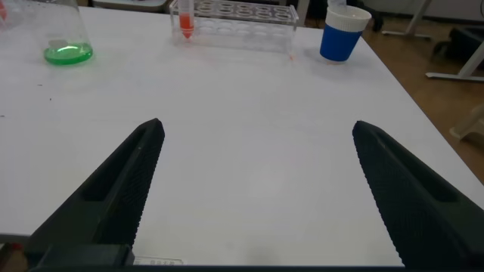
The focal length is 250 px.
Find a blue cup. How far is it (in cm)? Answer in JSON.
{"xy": [346, 20], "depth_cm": 42.1}
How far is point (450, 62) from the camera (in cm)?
230.5
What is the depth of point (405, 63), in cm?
221.6
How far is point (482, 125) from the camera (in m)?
1.380
